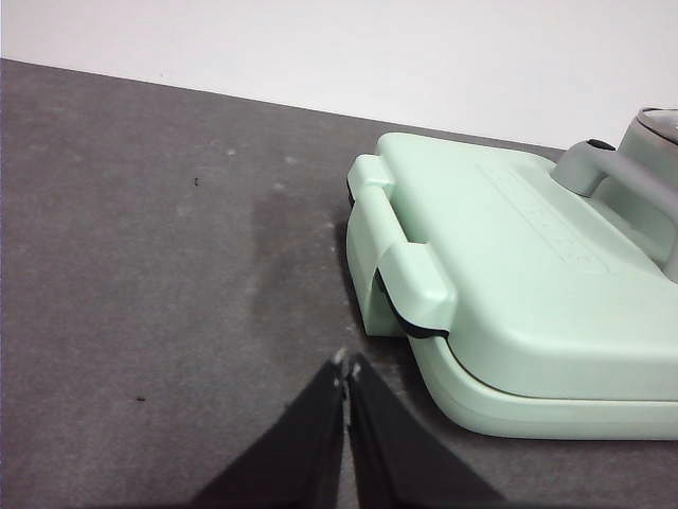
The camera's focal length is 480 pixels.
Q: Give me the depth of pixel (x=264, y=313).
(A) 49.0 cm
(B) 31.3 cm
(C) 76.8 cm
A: (B) 31.3 cm
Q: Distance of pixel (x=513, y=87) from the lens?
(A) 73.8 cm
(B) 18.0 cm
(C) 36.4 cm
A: (A) 73.8 cm
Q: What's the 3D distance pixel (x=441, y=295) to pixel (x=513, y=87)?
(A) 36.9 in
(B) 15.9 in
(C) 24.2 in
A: (C) 24.2 in
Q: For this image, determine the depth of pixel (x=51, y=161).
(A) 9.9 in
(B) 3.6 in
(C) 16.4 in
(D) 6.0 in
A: (C) 16.4 in
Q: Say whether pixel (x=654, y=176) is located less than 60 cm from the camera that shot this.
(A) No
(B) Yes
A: (B) Yes
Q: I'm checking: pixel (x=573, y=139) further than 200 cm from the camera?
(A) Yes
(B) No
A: (B) No
